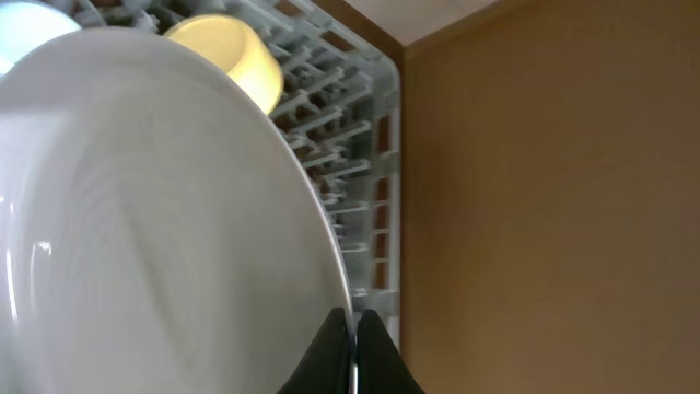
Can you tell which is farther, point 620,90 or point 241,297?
point 620,90

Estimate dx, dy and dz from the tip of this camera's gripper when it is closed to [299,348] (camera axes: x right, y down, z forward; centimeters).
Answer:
(-1.5, 1.2, 1.5)

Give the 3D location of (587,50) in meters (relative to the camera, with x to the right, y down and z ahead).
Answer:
(0.337, -0.203, 0.492)

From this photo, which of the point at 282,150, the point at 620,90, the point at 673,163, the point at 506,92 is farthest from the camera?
the point at 506,92

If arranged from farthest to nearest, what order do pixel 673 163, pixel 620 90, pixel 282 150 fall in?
pixel 620 90 → pixel 673 163 → pixel 282 150

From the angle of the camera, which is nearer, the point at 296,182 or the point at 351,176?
the point at 296,182

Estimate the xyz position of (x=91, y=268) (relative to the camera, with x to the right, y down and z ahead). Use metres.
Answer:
(-0.087, 0.025, 0.120)

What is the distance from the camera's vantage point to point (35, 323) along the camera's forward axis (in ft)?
0.396

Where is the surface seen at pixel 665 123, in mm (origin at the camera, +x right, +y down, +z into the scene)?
(377, -86, 416)

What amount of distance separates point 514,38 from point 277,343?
0.614 m

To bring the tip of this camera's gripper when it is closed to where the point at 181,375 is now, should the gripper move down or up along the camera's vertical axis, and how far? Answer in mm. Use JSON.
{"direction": "down", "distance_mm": 28}

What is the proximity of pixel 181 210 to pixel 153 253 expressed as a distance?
1.9 cm

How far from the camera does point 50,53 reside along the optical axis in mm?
105

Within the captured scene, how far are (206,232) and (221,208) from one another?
0.010 m

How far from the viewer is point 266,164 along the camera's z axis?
0.100m

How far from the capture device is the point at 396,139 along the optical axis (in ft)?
1.671

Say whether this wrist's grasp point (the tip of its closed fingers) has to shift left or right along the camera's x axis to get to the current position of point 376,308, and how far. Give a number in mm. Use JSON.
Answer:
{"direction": "right", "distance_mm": 39}

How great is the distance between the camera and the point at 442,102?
615 mm

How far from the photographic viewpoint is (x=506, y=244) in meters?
0.481

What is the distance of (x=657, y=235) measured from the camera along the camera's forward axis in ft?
1.271

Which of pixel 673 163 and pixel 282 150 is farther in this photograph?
pixel 673 163

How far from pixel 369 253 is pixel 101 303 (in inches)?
15.13

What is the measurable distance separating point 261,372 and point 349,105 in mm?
424

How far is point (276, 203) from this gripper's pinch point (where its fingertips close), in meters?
0.039

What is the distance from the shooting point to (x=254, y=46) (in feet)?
1.057

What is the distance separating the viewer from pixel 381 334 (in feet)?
0.250

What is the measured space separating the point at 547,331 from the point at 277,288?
16.87 inches
